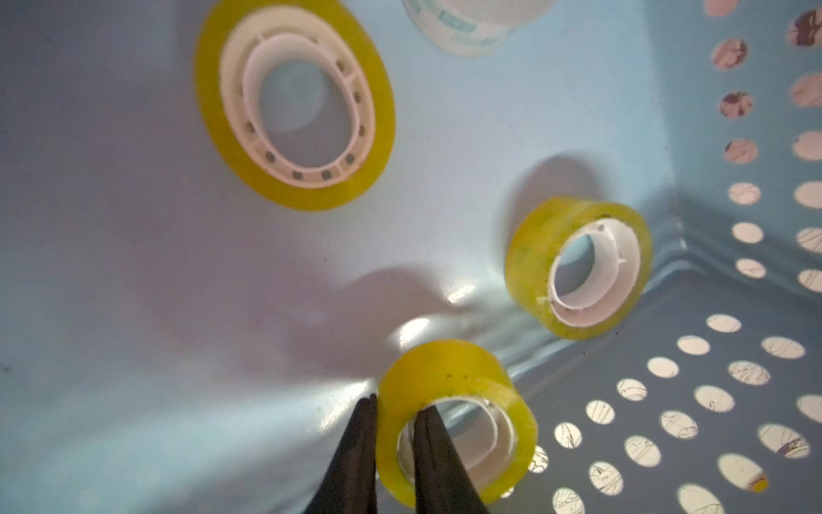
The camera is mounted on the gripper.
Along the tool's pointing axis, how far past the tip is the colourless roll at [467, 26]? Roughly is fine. 3 centimetres
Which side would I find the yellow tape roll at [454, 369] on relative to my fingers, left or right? right
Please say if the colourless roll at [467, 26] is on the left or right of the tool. right
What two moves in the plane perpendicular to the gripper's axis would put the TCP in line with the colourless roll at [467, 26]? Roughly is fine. right: 2 centimetres, up: 10 centimetres
